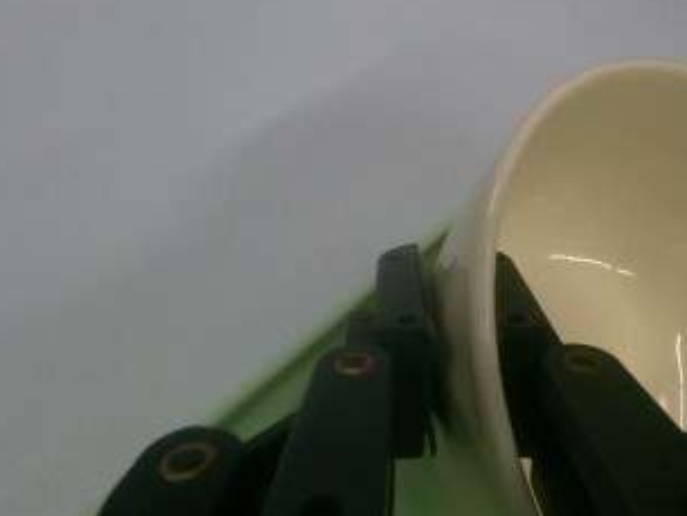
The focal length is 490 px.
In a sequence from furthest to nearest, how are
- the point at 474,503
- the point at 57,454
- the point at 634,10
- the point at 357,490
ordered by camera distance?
the point at 634,10
the point at 57,454
the point at 474,503
the point at 357,490

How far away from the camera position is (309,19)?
0.153 meters

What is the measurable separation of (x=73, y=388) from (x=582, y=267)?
0.130 m

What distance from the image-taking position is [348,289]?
0.423 feet

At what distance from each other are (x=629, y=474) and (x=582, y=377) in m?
0.017

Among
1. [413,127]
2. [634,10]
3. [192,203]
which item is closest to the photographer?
[192,203]

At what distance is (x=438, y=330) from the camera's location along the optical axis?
8.3 cm

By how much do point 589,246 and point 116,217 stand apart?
0.125 meters

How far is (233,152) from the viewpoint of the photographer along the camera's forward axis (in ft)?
0.436

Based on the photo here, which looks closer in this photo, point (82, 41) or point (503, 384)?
point (503, 384)

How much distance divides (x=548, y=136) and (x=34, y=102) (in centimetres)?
11.8

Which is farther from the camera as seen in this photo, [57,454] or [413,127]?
[413,127]

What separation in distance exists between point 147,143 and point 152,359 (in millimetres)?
54

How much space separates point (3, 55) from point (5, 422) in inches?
3.32

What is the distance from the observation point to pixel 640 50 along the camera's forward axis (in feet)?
0.660

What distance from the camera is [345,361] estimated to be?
7.2 centimetres

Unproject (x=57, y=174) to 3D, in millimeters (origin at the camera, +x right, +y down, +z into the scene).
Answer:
(-65, -19, 119)

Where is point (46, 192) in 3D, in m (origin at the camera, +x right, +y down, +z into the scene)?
(-0.067, -0.015, 0.117)

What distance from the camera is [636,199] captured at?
0.120 meters

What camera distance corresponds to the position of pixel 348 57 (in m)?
0.153

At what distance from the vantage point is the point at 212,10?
5.68 inches

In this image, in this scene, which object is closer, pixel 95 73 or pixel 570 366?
pixel 570 366

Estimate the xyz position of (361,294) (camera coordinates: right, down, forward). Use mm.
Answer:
(5, 9, 129)
